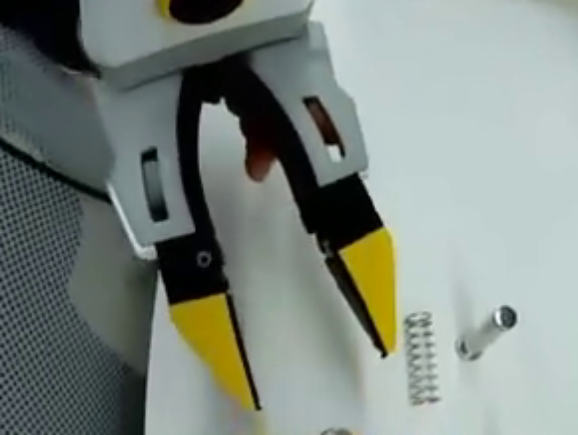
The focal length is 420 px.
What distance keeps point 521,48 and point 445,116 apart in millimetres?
157

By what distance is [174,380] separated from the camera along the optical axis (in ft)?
0.74

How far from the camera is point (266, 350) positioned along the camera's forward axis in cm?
23.2

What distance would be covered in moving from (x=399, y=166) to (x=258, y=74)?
0.17 meters

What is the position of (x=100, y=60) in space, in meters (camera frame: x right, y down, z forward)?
(-0.058, -0.049, 0.115)

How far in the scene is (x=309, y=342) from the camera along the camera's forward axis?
0.763 feet

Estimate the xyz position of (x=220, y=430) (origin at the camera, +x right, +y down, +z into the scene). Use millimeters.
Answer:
(-40, 115, 209)

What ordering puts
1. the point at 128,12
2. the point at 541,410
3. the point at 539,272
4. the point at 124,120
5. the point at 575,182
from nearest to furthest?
the point at 128,12 → the point at 124,120 → the point at 541,410 → the point at 539,272 → the point at 575,182

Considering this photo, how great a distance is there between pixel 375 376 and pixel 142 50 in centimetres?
19.5

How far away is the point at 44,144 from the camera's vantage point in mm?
216

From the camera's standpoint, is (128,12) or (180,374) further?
(180,374)

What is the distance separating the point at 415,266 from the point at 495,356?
74 mm

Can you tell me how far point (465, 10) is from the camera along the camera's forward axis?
406mm

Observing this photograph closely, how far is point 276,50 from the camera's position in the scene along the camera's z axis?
148mm

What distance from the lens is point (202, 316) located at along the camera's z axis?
0.462 feet

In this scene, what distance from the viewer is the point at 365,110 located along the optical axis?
326 mm

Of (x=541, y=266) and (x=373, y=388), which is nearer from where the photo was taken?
(x=373, y=388)

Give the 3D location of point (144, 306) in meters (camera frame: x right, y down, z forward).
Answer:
(-0.102, 0.060, 0.280)

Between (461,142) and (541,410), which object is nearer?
(541,410)

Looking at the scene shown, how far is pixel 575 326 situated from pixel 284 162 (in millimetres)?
210

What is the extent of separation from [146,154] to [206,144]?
18.3cm

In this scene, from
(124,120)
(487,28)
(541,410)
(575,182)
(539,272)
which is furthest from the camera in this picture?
(487,28)

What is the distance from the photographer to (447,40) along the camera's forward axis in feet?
1.23
